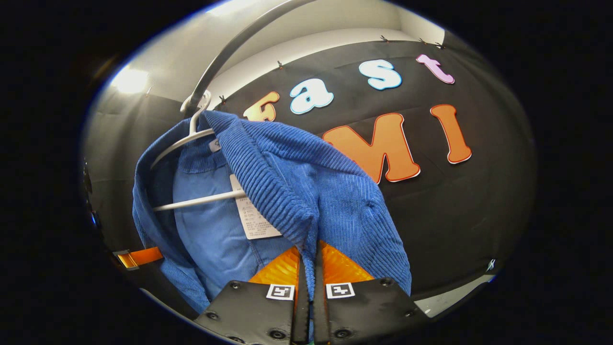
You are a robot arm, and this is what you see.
Distance from camera to the jacket at [306, 191]: does it exceed 20 cm? Return JSON. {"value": false}
Tell me which of the point at [270, 73] and the point at [355, 85] is more distant from the lens. Return JSON. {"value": "point at [270, 73]"}
Of the point at [325, 194] and the point at [287, 112], is the latter farther from the camera? Return JSON. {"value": true}
